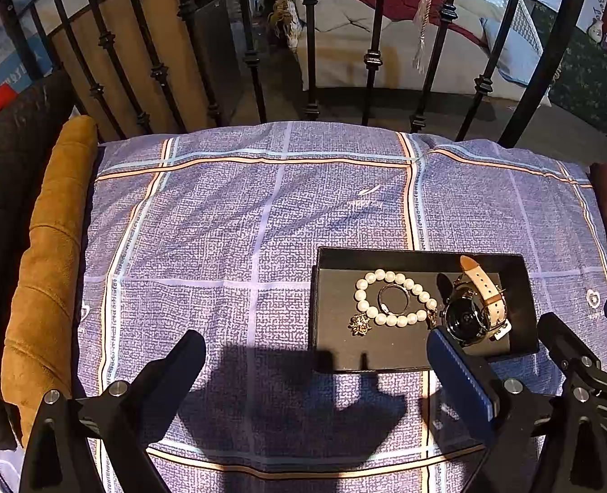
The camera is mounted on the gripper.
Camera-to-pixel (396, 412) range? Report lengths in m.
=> 0.188
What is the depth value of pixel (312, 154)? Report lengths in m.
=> 0.312
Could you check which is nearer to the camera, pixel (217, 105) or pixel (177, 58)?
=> pixel (177, 58)
